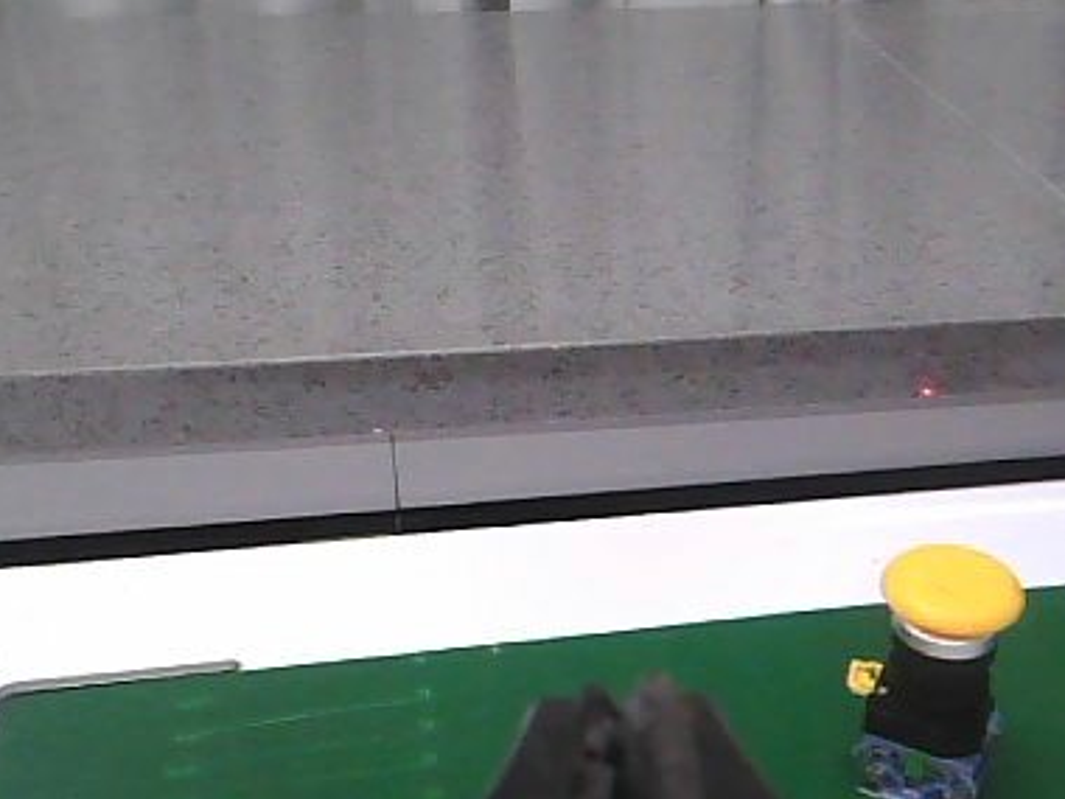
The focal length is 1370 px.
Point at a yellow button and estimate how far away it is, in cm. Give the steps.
Location: (948, 590)
Edge pixels: (884, 591), (1021, 591)
Span in the image = 1021 − 884 = 137 px
Physical span ≈ 3.7 cm
Distance from the camera = focal length × physical span / span in the image = 1370 × 3.7 / 137 = 37.0 cm
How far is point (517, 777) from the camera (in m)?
0.101
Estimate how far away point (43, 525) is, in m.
0.625
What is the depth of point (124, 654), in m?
0.568
